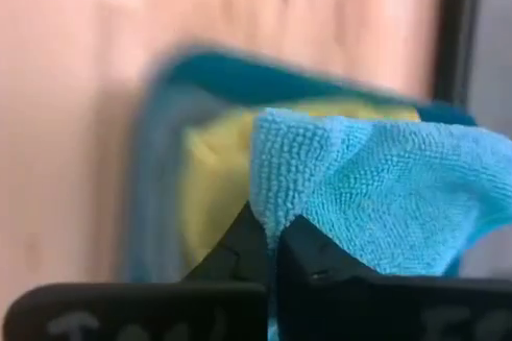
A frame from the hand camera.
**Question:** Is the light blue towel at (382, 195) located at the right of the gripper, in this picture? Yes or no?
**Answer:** Yes

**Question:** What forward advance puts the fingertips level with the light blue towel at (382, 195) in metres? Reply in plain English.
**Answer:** Projected onto the approach axis, the distance from the fingertips to the light blue towel at (382, 195) comes to 0.010 m.

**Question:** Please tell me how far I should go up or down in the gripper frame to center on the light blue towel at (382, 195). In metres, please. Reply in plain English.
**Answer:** The up/down offset of the light blue towel at (382, 195) from the tool axis, in the tool frame, is 0.001 m up.

